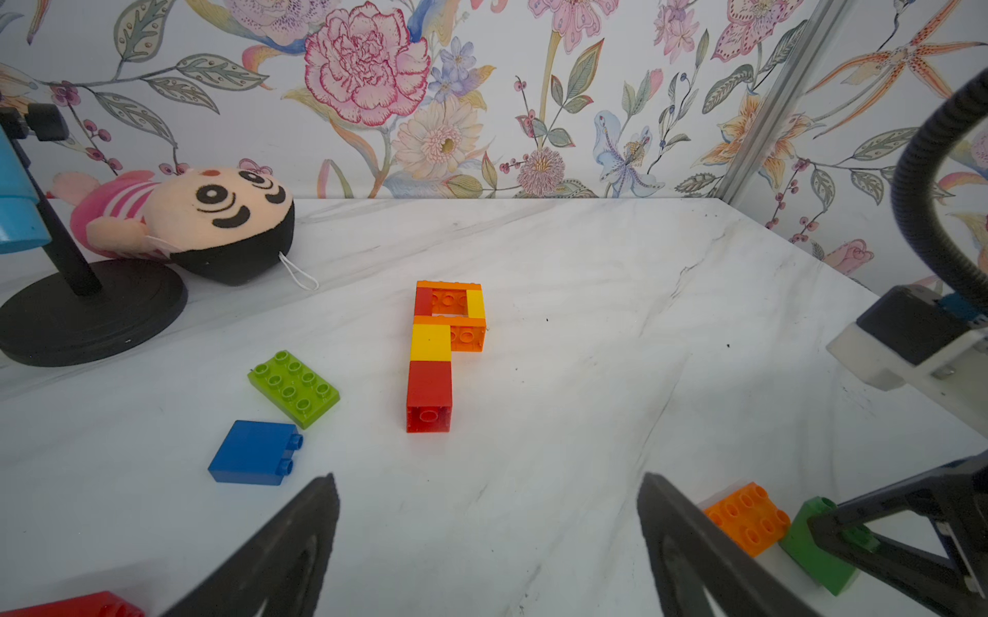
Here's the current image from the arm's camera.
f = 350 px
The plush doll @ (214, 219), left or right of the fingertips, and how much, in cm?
Left: 22.8 cm
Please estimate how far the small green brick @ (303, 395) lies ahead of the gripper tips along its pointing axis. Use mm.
137 mm
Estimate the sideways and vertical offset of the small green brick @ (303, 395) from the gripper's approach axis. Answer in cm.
Left: 13.7 cm, then down: 8.6 cm
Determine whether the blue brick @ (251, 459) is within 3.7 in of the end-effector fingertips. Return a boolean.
False
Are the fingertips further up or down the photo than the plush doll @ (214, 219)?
Down
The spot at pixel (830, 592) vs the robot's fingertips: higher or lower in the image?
Lower
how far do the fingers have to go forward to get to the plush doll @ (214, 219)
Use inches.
8.8 in
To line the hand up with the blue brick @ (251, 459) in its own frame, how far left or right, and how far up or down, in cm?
Left: 14.5 cm, then down: 8.9 cm
